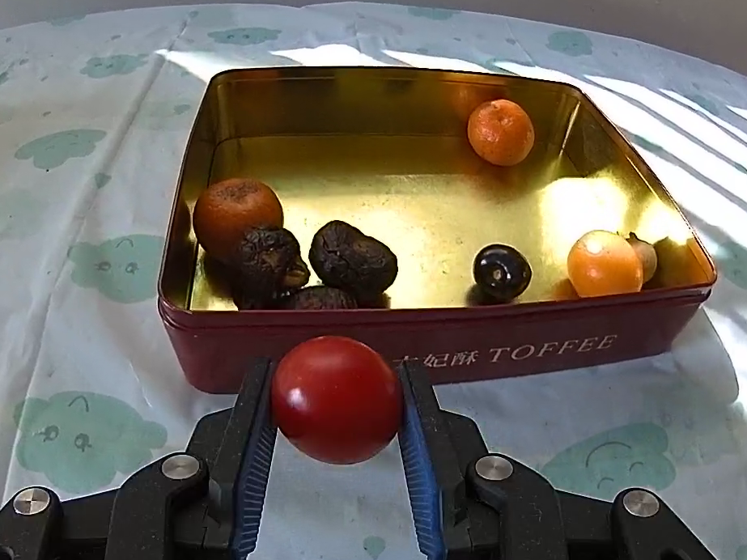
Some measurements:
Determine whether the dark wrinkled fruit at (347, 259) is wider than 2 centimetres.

yes

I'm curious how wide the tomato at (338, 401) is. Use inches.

Around 1.2 inches across.

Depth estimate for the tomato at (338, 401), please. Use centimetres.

Its depth is about 9.9 centimetres.

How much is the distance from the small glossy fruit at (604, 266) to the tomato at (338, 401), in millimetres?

Roughly 167 millimetres in a straight line.

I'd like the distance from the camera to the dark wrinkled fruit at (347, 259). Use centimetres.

Somewhere near 20.2 centimetres.

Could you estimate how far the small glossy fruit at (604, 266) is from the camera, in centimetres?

It's 20.8 centimetres away.

